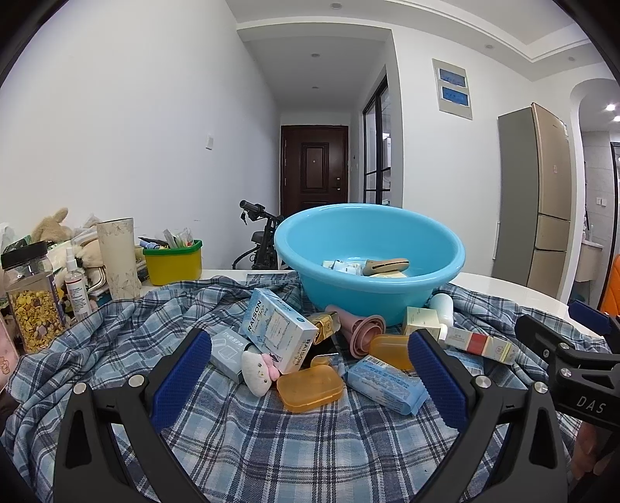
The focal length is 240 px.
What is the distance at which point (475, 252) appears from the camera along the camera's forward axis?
1.60 m

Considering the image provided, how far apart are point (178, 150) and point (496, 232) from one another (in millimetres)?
2294

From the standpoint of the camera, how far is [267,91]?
2.48 metres

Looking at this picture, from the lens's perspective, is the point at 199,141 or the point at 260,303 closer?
the point at 260,303

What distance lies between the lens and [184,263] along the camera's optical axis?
464mm

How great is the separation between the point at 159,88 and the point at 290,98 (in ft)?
9.89

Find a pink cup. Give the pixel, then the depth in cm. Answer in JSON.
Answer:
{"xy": [362, 327], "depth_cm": 25.8}

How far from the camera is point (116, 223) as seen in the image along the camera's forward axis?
1.039 ft

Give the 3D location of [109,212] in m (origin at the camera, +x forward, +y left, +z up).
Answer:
(0.544, 0.633, 0.155)

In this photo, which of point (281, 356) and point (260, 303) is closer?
point (281, 356)

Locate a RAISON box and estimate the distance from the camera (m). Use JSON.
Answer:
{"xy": [277, 329], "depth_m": 0.228}

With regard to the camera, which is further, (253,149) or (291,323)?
(253,149)

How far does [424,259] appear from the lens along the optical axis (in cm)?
40.7

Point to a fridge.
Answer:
(539,194)

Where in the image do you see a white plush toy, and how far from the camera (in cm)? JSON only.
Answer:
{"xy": [258, 370], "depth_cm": 20.3}

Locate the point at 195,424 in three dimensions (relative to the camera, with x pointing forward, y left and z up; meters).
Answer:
(0.154, 0.100, -0.143)

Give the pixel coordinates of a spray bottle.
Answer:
(78, 286)

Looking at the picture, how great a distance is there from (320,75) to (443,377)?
320.5cm

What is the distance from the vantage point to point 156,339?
0.845 ft

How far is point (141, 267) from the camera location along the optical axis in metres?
0.49

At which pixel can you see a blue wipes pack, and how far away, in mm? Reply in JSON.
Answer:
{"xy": [388, 383], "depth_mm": 194}

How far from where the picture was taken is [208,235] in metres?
1.36

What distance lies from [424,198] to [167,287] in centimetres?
163.8
